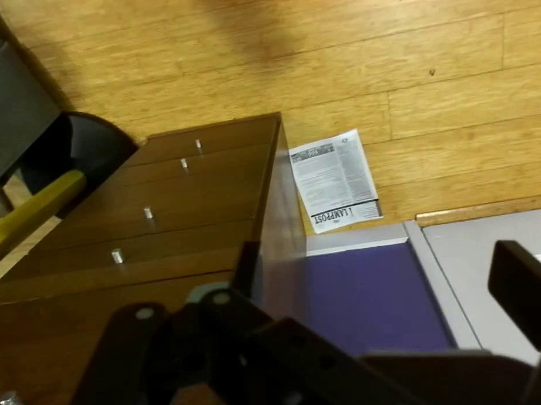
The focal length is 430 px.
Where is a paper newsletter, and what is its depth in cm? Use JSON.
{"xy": [336, 181], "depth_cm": 125.2}
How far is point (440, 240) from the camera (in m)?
1.223
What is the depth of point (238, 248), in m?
0.534
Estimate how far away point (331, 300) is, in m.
1.083
